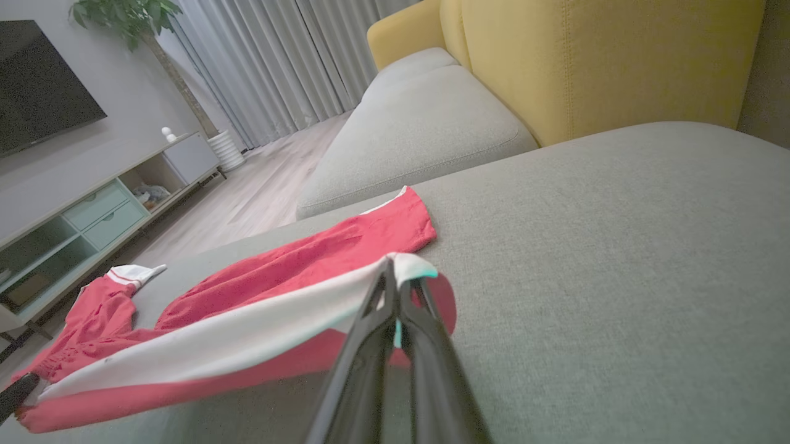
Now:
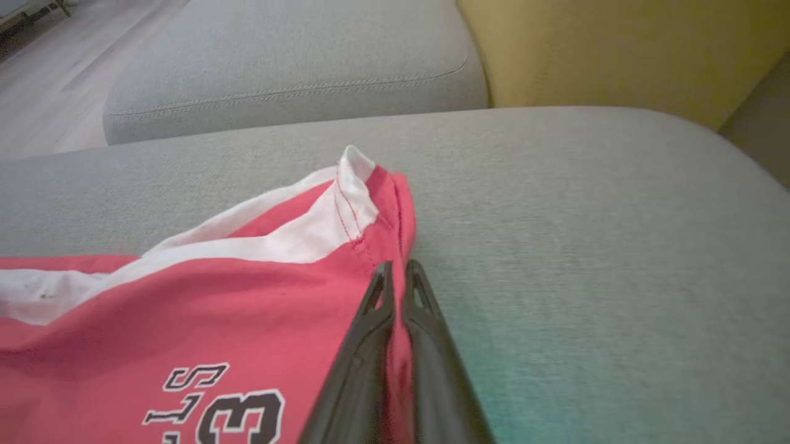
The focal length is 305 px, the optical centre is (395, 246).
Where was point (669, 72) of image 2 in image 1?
[663, 99]
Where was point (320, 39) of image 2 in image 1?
[422, 142]
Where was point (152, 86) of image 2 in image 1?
[329, 187]
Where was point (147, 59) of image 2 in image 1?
[321, 176]
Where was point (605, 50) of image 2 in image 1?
[608, 99]
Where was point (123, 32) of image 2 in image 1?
[266, 181]
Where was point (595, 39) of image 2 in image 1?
[597, 95]
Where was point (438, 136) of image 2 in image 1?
[506, 163]
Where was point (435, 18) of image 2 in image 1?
[491, 115]
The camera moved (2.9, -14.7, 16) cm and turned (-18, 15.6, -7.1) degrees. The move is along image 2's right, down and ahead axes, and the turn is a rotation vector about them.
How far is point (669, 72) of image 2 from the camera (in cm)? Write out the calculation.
In image 1: (663, 99)
Lens distortion: too large to triangulate
Depth: about 31.9 cm
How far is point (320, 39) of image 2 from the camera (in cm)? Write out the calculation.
In image 1: (422, 142)
Lens distortion: small
With the camera's turn undone = (422, 142) rotated by (18, -15.6, 7.1) degrees = (357, 16)
Parallax in x = 357 - 320 = 37 px
Pixels from centre = 357 - 395 = -38 px
Depth = (focal length * move right - pixels from centre * move ahead) / parallax = (305 * 2.9 - (-38) * 16) / 37 = (884.5 - (-608)) / 37 = 1492.5 / 37 = 40.3 cm
